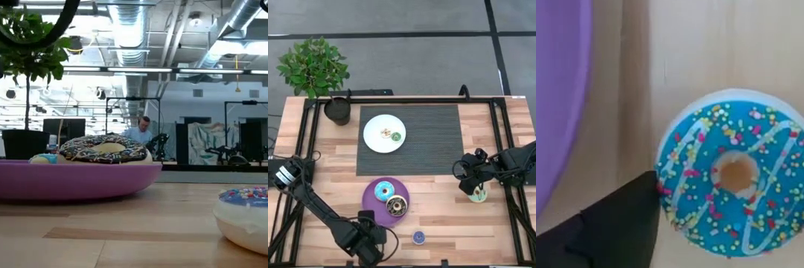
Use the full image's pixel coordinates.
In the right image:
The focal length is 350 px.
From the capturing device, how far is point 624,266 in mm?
77

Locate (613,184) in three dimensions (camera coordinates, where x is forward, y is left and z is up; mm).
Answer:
(123, 19, -17)

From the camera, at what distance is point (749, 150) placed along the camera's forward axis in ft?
0.294

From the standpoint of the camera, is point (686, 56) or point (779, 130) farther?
point (686, 56)

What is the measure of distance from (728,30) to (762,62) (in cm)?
1.5

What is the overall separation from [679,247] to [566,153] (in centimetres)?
5.2

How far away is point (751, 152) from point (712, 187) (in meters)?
0.015

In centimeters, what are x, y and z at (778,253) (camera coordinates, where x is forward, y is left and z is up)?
(11.7, -3.8, -4.1)

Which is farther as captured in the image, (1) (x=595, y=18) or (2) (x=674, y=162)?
(1) (x=595, y=18)

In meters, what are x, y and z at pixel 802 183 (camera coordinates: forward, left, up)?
(0.089, -0.035, -0.013)

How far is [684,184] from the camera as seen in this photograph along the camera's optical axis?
0.095 metres

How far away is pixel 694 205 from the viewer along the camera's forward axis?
9.5 cm

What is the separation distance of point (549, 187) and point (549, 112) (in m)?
0.023

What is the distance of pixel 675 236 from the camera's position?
0.123 meters

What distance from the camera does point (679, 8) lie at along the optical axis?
0.111m

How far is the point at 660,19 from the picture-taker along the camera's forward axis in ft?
0.369

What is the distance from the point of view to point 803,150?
0.087 m

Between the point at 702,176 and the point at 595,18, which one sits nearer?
the point at 702,176

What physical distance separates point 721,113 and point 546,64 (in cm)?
5.6

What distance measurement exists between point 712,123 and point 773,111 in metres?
0.016

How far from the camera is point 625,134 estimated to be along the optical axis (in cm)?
12.0
